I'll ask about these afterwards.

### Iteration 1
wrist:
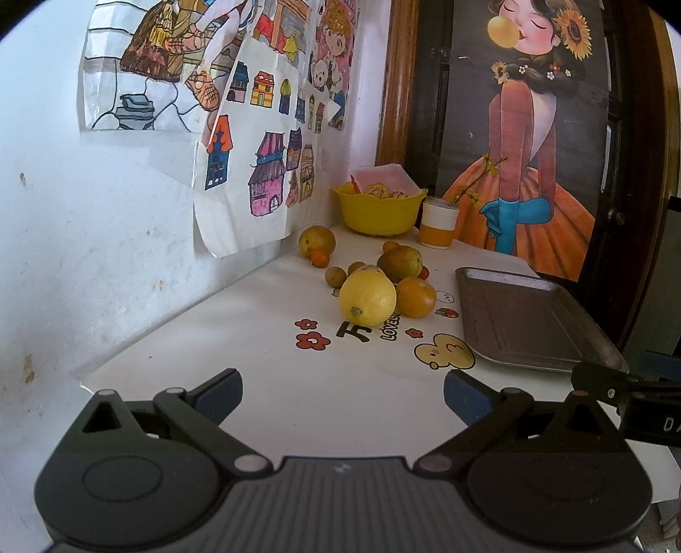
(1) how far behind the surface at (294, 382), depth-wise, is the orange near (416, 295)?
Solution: ~0.108m

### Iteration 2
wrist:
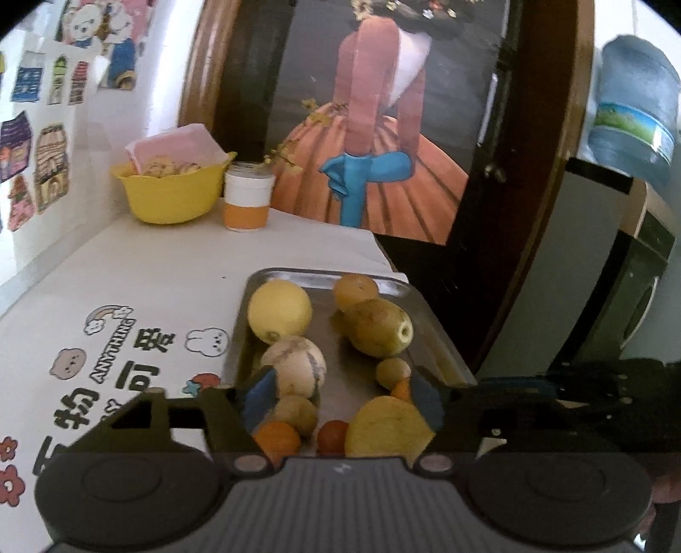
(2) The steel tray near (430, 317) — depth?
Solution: ~0.337m
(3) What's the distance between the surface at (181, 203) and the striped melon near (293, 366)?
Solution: ~0.357m
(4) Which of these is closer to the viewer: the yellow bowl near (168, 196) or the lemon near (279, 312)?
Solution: the lemon
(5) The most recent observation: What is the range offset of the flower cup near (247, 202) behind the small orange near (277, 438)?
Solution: ~0.299m
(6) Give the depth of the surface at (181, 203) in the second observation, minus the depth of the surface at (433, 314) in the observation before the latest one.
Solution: 0.064m
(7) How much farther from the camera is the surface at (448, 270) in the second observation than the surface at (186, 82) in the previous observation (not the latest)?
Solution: 0.813m
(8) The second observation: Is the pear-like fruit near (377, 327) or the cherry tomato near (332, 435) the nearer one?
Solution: the cherry tomato
